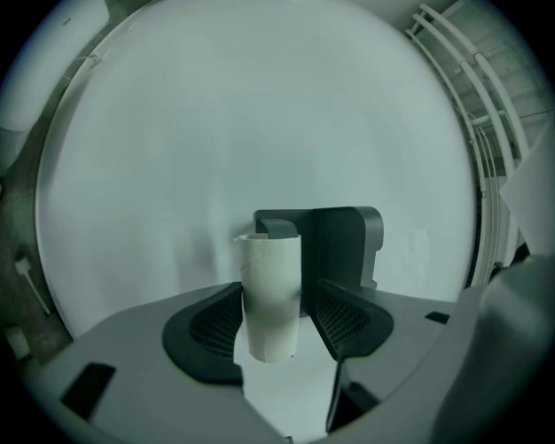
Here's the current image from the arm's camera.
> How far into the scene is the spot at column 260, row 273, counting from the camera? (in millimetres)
Approx. 73 mm
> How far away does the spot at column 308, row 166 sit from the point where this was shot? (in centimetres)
Approx. 16 cm
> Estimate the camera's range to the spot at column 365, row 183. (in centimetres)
Approx. 19 cm
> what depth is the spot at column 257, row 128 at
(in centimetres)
Approx. 15 cm
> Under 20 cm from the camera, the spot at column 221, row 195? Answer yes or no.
Yes
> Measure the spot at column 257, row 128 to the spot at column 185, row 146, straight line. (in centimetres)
Approx. 9 cm
